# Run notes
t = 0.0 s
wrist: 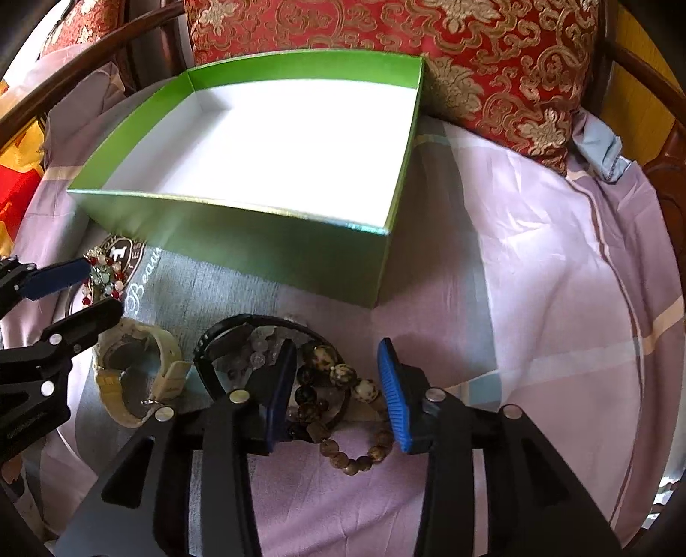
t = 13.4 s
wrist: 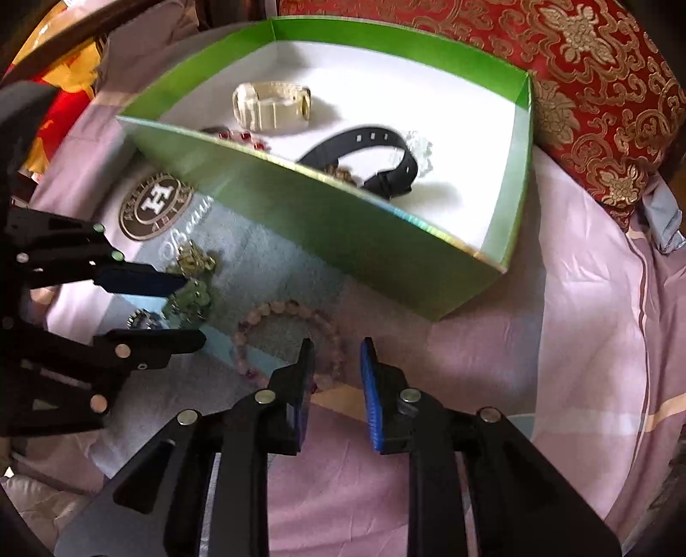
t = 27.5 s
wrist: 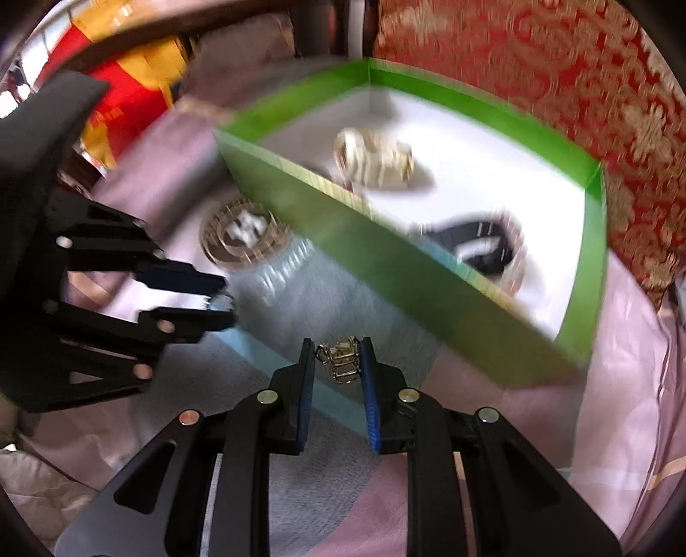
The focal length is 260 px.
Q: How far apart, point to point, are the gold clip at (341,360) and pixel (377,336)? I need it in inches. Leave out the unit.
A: 1.9
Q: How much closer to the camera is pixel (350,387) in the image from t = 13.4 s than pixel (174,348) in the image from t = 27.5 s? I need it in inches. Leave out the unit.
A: 1.1
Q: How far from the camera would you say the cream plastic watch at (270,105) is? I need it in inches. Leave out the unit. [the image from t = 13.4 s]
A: 6.4
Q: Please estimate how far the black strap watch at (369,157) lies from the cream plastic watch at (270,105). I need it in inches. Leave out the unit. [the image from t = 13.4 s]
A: 3.4
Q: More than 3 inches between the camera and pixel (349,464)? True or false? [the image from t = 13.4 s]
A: True.
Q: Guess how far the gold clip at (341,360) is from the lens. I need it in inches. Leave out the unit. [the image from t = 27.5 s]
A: 4.5
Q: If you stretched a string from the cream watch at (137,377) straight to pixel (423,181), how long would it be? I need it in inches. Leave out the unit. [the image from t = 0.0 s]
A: 9.8
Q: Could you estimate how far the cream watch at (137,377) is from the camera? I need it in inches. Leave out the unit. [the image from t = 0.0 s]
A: 5.2
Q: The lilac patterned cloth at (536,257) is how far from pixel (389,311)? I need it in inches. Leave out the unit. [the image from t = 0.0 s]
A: 4.3
